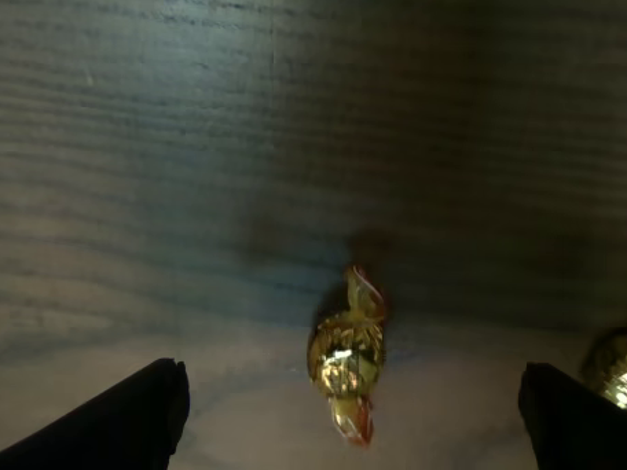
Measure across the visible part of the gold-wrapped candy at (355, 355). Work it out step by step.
Actual size ≈ 2.0 cm
Edges: (310, 347), (384, 360)
Apparent size = √((384 − 310)² + (360 − 347)²) = 75 px
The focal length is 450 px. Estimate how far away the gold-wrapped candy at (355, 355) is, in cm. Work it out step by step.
Distance = focal length × actual size / apparent size = 450 × 2.0 / 75 = 12.0 cm
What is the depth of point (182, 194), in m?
0.11
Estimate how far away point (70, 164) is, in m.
0.11
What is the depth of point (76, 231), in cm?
11.7
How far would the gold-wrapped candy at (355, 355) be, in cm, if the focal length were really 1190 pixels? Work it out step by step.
Distance = focal length × actual size / apparent size = 1190 × 2.0 / 75 = 31.7 cm
